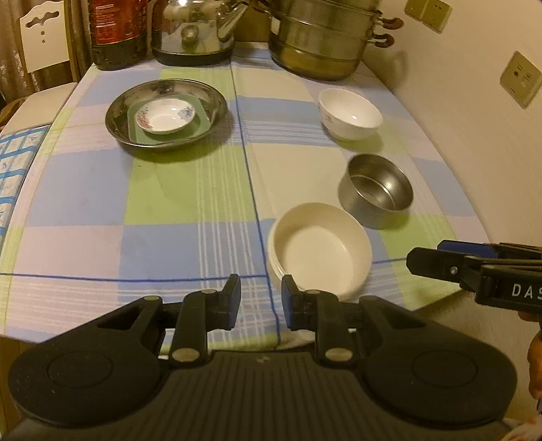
Guess how far pixel (260, 234) is from the lens. Answer in meters. 0.334
Guess how far pixel (251, 234) is from the lens. Answer in meters. 0.332
Guess how far pixel (201, 336) is from the lens. Answer in meters. 0.069
Guess how far pixel (279, 185) is from the lens. Answer in meters. 0.382
Guess how far pixel (84, 262) is from the lens. Answer in meters. 0.260
Guess how far pixel (137, 263) is from the lens. Answer in meters. 0.278
Could you estimate how far pixel (160, 249) is from the camera in meters? 0.294
